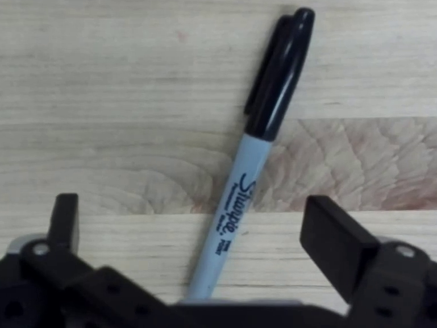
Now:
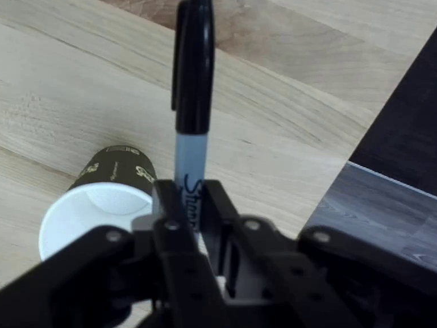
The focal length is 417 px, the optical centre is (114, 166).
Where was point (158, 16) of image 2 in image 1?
[392, 200]
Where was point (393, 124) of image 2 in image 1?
out of view
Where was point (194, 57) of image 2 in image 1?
moved
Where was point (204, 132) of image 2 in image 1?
moved
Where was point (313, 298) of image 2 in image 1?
on the gripper
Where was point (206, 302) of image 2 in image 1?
on the gripper
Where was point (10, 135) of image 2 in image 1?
out of view
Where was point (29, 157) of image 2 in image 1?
out of view
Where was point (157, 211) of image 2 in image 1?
on the gripper
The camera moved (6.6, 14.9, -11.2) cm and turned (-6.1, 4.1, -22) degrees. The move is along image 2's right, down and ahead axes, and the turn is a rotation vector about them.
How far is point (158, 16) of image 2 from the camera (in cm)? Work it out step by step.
In image 1: (392, 200)
Lens distortion: small
With the camera's turn undone = (392, 200) rotated by (6.1, -4.1, 22) degrees = (325, 247)
Disparity in y = 247 - 16 = 231 px
Pixels from centre = 247 - 166 = 81 px
Depth = (focal length * move down - pixels from centre * move ahead) / disparity = (417 * 14.9 - 81 * (-11.2)) / 231 = (6213.3 - (-907.2)) / 231 = 7120.5 / 231 = 30.8 cm
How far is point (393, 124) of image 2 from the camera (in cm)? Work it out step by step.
In image 1: out of view, so can't triangulate
Depth ~ 118.5 cm
